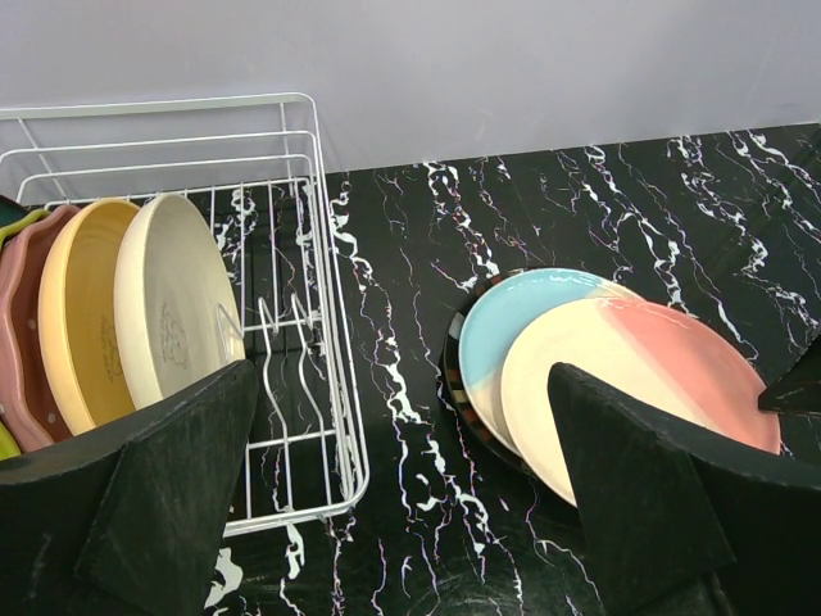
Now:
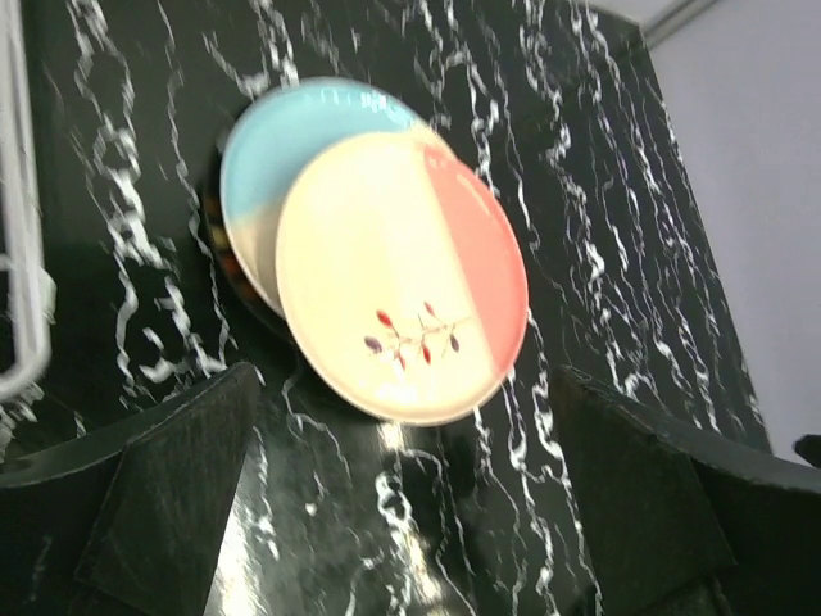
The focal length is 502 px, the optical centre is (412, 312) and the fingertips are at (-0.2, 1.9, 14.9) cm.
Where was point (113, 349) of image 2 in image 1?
[398, 491]
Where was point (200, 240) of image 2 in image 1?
[446, 402]
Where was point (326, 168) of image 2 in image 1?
[531, 336]
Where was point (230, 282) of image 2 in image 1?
[471, 429]
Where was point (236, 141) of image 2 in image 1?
[463, 327]
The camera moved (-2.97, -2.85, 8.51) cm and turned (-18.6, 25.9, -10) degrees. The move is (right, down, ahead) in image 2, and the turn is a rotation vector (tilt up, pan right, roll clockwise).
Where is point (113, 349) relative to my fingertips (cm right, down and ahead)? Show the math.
Same point in image 1: (398, 491)
Lens distortion: small
Corrected for the turn = (398, 491) rotated by (18.6, -25.9, 10) degrees = (138, 304)
Parallax in y = 304 - 349 = -45 px
Pixels from centre = 304 - 312 = -8 px
Depth = (focal length * move down - pixels from centre * move ahead) / parallax = (502 * (-2.85) - (-8) * 8.51) / (-45) = (-1430.7 - (-68.08)) / (-45) = -1362.62 / (-45) = 30.3 cm
Right of the camera: about -18.3 cm
Down from the camera: about 2.3 cm
From the fingertips = (right, down, depth) - fingertips = (-18.3, 2.3, 30.3) - (-0.2, 1.9, 14.9) = (-18.1, 0.4, 15.4) cm
Between the fingers? no
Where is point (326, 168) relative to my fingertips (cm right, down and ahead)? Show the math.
Same point in image 1: (531, 336)
Lens distortion: small
Corrected for the turn = (531, 336) rotated by (18.6, -25.9, 10) degrees = (308, 168)
Parallax in x = 308 - 326 = -18 px
Pixels from centre = 308 - 412 = -104 px
Depth = (focal length * move right - pixels from centre * move ahead) / parallax = (502 * (-2.97) - (-104) * 8.51) / (-18) = (-1490.94 - (-885.04)) / (-18) = -605.9 / (-18) = 33.7 cm
Right of the camera = (x - centre x) * depth / focal length = (326 - 412) * 33.7 / 502 = -5.8 cm
Down from the camera = (y - centre y) * depth / focal length = (168 - 312) * 33.7 / 502 = -9.7 cm
From the fingertips = (right, down, depth) - fingertips = (-5.8, -9.7, 33.7) - (-0.2, 1.9, 14.9) = (-5.6, -11.6, 18.8) cm
Between the fingers? no
